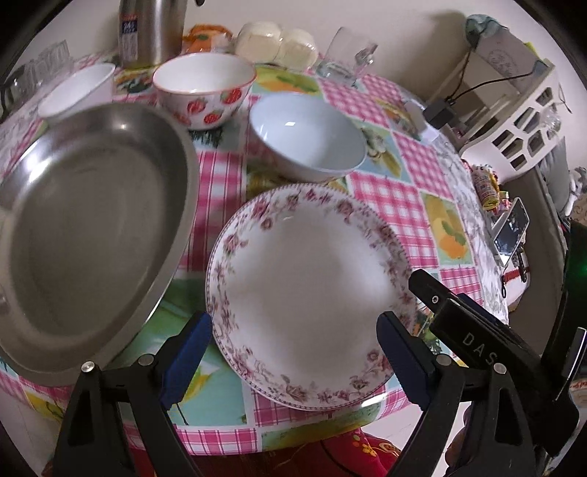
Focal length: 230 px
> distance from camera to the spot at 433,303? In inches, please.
5.0 inches
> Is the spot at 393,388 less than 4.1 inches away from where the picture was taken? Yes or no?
No
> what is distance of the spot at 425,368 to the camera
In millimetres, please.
62 millimetres
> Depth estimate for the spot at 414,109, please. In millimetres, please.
380 millimetres
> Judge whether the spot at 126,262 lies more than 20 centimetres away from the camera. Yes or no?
No
